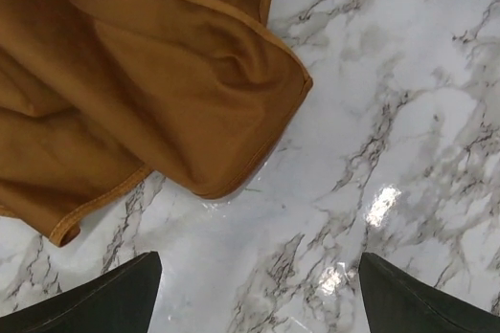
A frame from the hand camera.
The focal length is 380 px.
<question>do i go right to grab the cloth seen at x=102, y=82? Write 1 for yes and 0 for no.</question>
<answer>0</answer>
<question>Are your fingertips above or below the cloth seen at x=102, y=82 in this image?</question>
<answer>below</answer>
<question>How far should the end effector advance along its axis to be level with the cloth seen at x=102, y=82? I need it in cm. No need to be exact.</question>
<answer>approx. 11cm</answer>
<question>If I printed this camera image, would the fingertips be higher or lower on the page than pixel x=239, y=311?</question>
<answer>higher</answer>
